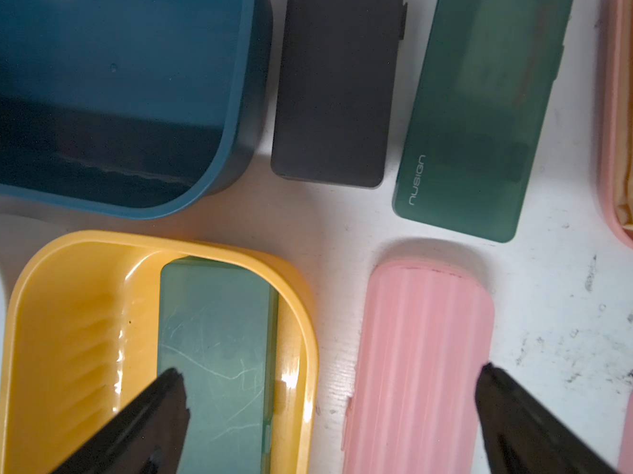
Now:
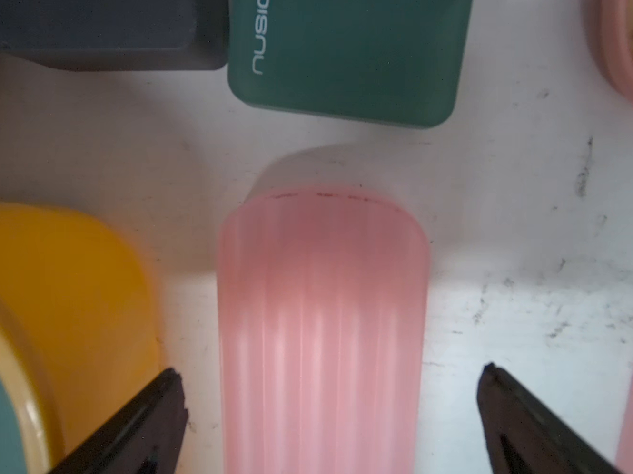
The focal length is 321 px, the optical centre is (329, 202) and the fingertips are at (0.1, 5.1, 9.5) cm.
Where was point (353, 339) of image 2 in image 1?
[441, 363]
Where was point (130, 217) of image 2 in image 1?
[305, 265]
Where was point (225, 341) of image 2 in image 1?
[362, 351]
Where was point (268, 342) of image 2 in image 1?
[388, 357]
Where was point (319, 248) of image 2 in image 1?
[428, 302]
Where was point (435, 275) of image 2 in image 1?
[494, 328]
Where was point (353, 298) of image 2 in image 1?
[444, 335]
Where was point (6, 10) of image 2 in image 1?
[287, 158]
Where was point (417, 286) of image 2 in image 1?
[483, 333]
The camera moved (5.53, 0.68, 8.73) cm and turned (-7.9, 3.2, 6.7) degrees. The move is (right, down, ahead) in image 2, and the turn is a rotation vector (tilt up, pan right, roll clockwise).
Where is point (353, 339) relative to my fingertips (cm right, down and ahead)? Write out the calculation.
In image 1: (441, 363)
Lens distortion: small
Without the rotation = (441, 363) rotated by (7.9, -3.2, -6.7) degrees = (430, 297)
Shift in x = 430 − 353 = 77 px
Pixels from centre = 430 − 329 = 101 px
Depth = (focal length × move right − pixels from centre × move ahead) / shift = (321 × 5.53 − 101 × 8.73) / 77 = (1775.13 − 881.73) / 77 = 893.4 / 77 = 11.6 cm
Right of the camera ≈ 0.9 cm
Down from the camera ≈ 4.7 cm
Offset = (right, down, depth) − fingertips = (0.9, 4.7, 11.6) − (0.1, 5.1, 9.5) = (0.8, -0.4, 2.1) cm
If I closed now, would that point be between the fingertips? no
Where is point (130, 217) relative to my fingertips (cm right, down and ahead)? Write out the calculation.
In image 1: (305, 265)
Lens distortion: small
Without the rotation = (305, 265) rotated by (7.9, -3.2, -6.7) degrees = (292, 224)
Shift in x = 292 − 130 = 162 px
Pixels from centre = 292 − 329 = -37 px
Depth = (focal length × move right − pixels from centre × move ahead) / shift = (321 × 5.53 − (-37) × 8.73) / 162 = (1775.13 − (-323.01)) / 162 = 2098.14 / 162 = 13.0 cm
Right of the camera = (x − centre x) × depth / focal length = (130 − 329) × 13.0 / 321 = -8.1 cm
Down from the camera = (y − centre y) × depth / focal length = (217 − 202) × 13.0 / 321 = 0.6 cm
Offset = (right, down, depth) − fingertips = (-8.1, 0.6, 13.0) − (0.1, 5.1, 9.5) = (-8.2, -4.5, 3.5) cm
If I closed now, would that point be between the fingertips? no
